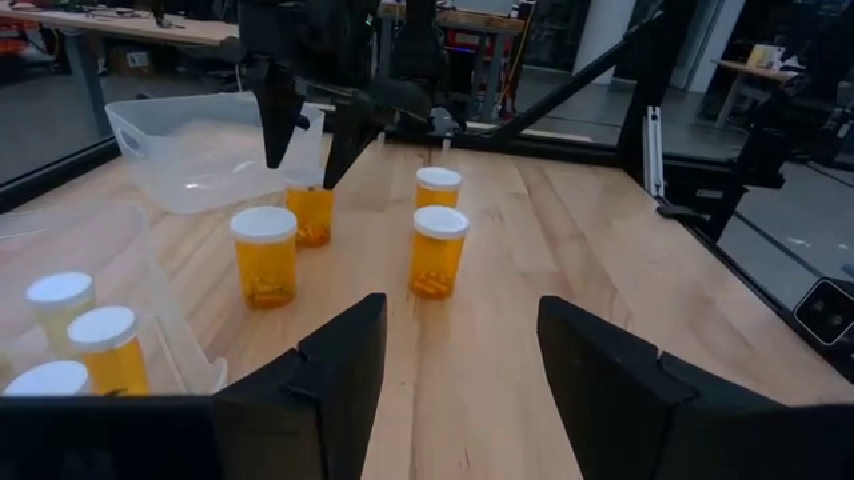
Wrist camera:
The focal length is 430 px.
<question>Move the end effector until it points at the small medicine bottle at column 102, row 331 — how far in each direction, sideways and vertical?</question>
<answer>167 mm left, 53 mm down</answer>
<question>from the fingertips, is the white cap at column 441, row 220 under 500 mm away</question>
<answer>yes</answer>
<question>How far ahead of the fingertips is the small medicine bottle at column 102, row 331, measured along the gripper's pointing direction?</question>
<answer>about 81 mm</answer>
